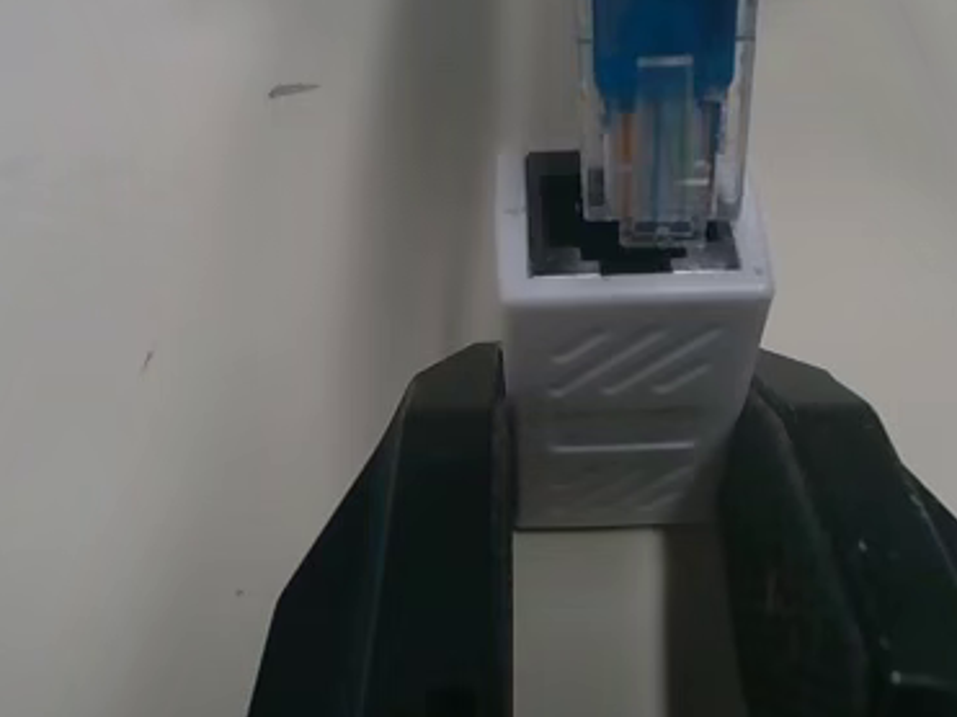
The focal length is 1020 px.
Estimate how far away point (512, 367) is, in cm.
8.0
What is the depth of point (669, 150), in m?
0.072
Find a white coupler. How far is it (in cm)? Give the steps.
Pixel: (633, 352)
Edges: (504, 343), (762, 330)
Span in pixels = √((762 - 504)² + (343 - 330)²) = 258 px
Physical span ≈ 1.9 cm
Distance from the camera = focal length × physical span / span in pixels = 1020 × 1.9 / 258 = 7.5 cm
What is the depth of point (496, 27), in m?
0.151
